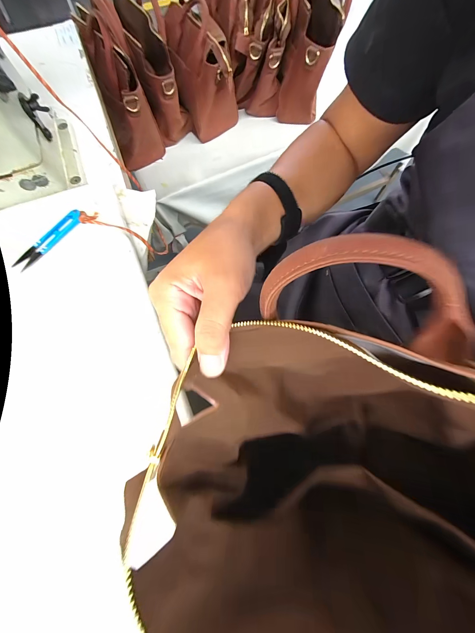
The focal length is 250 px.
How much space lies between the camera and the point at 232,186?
2.208 ft

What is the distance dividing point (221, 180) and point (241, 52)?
26.9 cm

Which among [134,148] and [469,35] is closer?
[469,35]

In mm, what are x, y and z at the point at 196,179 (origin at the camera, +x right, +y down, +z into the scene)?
(-101, -352, 623)

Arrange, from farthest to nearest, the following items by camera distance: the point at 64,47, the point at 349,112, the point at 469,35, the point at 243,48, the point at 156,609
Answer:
the point at 243,48
the point at 64,47
the point at 349,112
the point at 469,35
the point at 156,609

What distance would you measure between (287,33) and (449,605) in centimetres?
82.9

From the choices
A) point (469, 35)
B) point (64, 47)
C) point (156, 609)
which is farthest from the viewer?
point (64, 47)

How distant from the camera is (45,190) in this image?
1.108 ft

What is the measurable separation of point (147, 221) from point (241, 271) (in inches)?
9.98

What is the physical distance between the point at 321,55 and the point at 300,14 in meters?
0.104

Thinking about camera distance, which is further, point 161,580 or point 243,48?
point 243,48

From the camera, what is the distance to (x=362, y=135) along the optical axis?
26.2cm

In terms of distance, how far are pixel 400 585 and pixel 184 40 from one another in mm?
883

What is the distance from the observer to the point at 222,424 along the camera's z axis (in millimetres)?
174

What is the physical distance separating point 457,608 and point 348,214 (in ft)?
1.393

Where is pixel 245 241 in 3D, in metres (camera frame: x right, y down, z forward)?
(0.006, -0.057, 0.183)

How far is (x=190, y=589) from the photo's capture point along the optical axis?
12.2cm

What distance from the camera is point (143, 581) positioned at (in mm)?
121

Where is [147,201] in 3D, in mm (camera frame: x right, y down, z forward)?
(-132, -171, 367)

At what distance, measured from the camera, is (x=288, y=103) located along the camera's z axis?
602mm

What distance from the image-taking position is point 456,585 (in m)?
0.124

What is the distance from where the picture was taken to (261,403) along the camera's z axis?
188mm

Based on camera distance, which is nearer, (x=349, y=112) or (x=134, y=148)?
(x=349, y=112)
